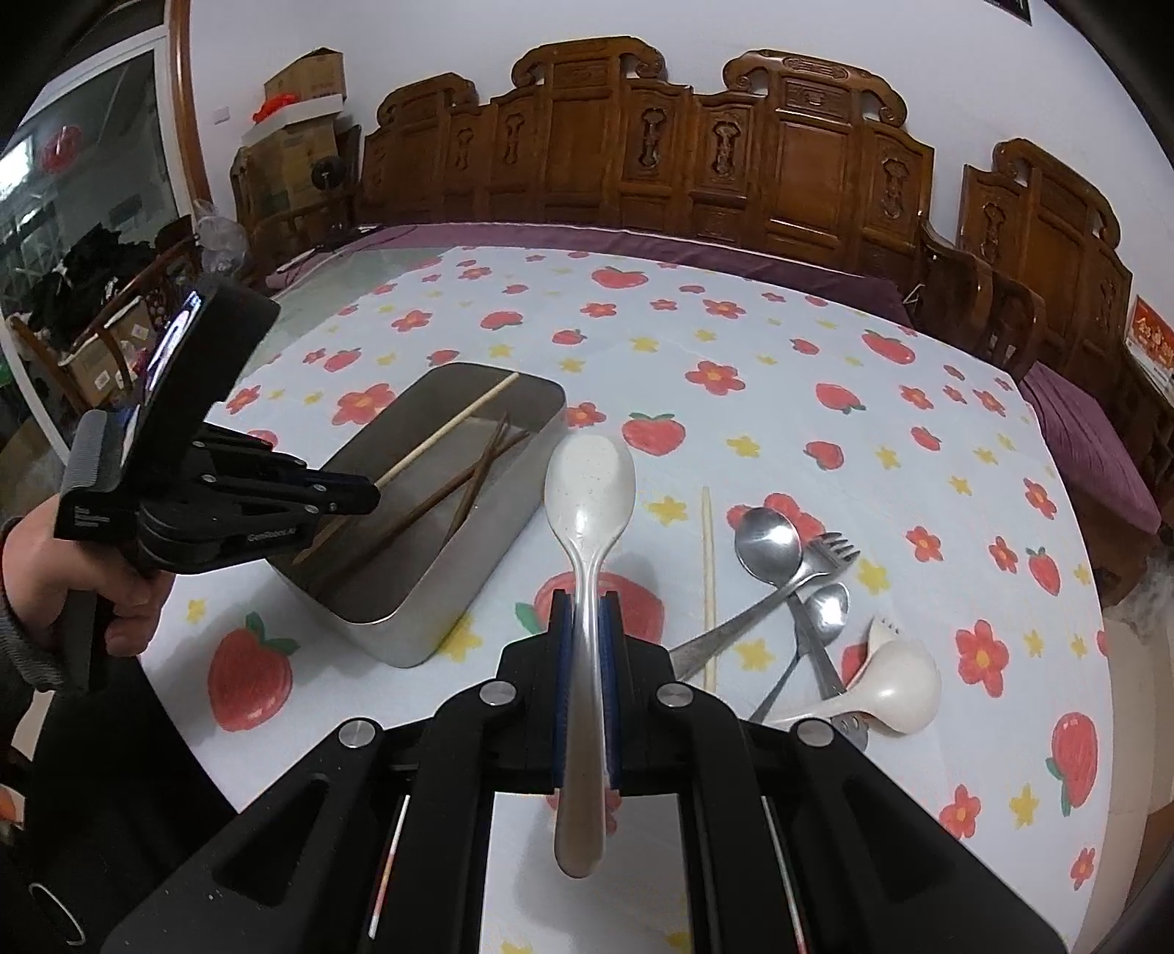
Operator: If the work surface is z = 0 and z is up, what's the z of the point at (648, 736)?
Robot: 14.5 cm.
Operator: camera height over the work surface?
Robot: 22.8 cm.
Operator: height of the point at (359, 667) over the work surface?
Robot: 0.0 cm.
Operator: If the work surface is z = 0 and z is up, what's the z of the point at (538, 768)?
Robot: 14.9 cm.
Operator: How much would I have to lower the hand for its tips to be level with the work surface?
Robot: 10.8 cm.
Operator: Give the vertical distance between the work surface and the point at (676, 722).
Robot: 14.7 cm.
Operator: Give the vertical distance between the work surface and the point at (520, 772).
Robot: 14.9 cm.
